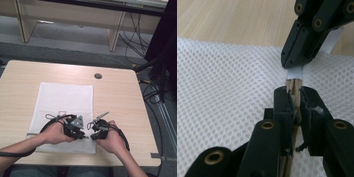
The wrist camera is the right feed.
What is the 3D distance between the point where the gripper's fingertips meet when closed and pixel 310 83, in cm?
2.5

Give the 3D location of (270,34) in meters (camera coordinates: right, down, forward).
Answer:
(0.006, -0.055, 0.165)

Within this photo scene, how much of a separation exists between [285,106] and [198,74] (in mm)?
102

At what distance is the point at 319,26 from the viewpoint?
97 mm

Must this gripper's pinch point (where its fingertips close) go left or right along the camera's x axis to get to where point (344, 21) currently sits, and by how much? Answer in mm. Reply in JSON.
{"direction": "right", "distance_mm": 26}

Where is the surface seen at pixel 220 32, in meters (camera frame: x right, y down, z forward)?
(-0.046, -0.057, 0.170)

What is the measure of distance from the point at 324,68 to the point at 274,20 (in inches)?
3.24

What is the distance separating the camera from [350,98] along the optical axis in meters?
0.12

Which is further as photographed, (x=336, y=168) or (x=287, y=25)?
(x=287, y=25)

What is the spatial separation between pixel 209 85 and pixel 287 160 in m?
0.09

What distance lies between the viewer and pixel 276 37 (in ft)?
0.53

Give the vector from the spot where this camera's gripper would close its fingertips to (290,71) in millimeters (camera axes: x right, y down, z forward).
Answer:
(0, -22, 22)

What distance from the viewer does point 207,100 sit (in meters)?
0.14

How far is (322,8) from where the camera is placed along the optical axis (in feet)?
0.30

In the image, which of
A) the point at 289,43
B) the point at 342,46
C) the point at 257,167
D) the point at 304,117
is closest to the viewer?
the point at 257,167

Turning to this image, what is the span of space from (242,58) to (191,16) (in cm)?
8.6

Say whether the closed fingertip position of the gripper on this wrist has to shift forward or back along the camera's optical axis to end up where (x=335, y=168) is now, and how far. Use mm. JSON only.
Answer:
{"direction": "back", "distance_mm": 51}

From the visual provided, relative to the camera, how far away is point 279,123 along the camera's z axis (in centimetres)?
6.9

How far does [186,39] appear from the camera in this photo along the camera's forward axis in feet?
0.54

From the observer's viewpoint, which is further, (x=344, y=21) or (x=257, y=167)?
(x=344, y=21)

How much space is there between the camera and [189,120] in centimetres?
13.2

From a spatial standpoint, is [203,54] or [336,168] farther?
[203,54]

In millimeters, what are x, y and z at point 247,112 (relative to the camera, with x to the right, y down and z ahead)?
(-14, 19, 128)

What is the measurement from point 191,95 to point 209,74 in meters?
0.02

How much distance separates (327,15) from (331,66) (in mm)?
49

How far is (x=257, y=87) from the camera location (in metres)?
0.14

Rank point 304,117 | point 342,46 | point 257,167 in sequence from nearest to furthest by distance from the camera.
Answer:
point 257,167
point 304,117
point 342,46
